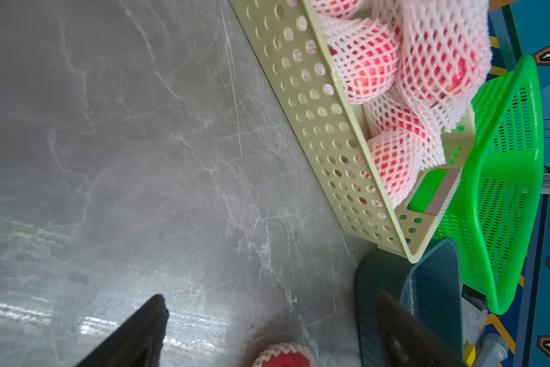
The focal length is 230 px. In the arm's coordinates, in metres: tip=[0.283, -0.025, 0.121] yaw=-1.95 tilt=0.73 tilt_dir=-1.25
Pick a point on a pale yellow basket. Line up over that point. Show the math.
Pale yellow basket: at (271, 4)
Going straight down, the gripper lands at: (196, 241)
Gap right in the image ~ 0.039 m
Gap up in the image ~ 0.163 m
Image right, in the arm's axes = (cos(yaw), sin(yaw)) = (cos(-1.95), sin(-1.95)) = (-0.370, -0.929)
Image up, in the arm's axes = (-sin(yaw), cos(yaw)) = (0.929, -0.370)
Move = gap right * image right + gap up * image up = 0.039 * (-0.370, -0.929) + 0.163 * (0.929, -0.370) = (0.137, -0.097) m
Goal = tip + move = (0.283, -0.025) + (0.137, -0.097) = (0.420, -0.122) m
Distance to move = sqrt(0.137**2 + (-0.097)**2) = 0.168 m
Lined up before the move (within 0.02 m)? 0.168 >= 0.02, so no
